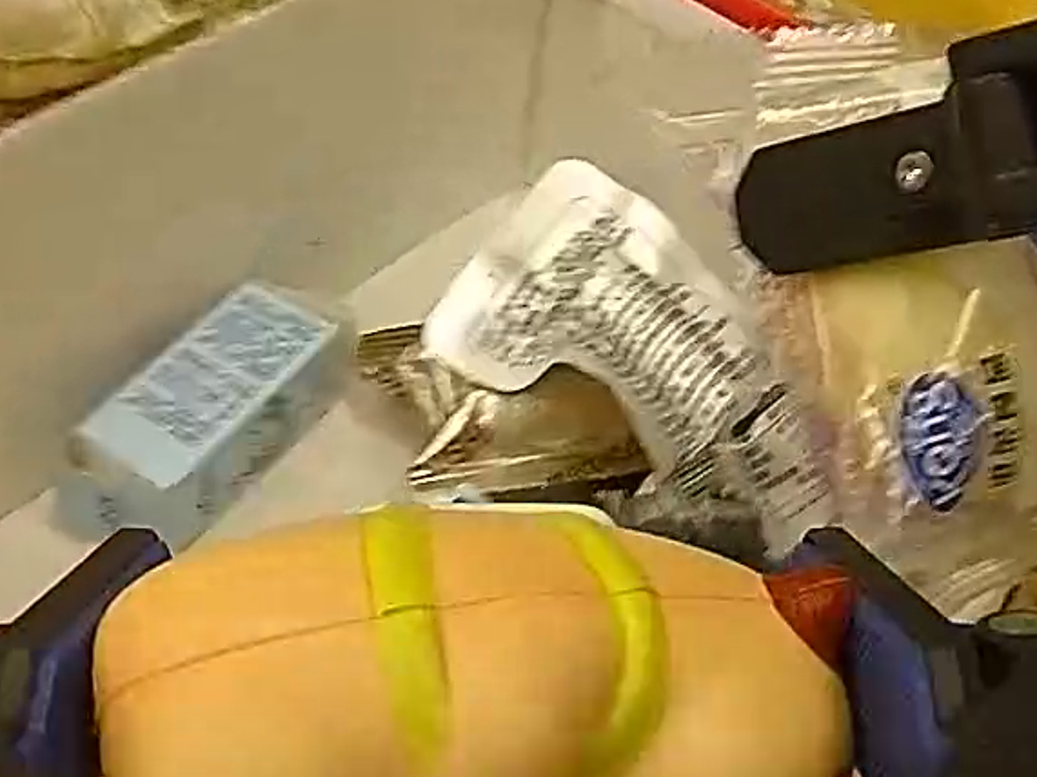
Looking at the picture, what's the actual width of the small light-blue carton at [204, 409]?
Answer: 0.042 meters.
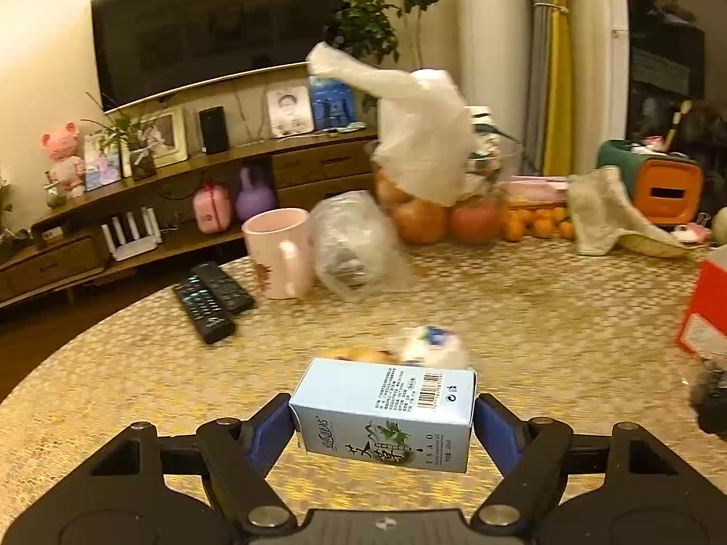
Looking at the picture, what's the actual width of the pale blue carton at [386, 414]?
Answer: 0.038 meters.
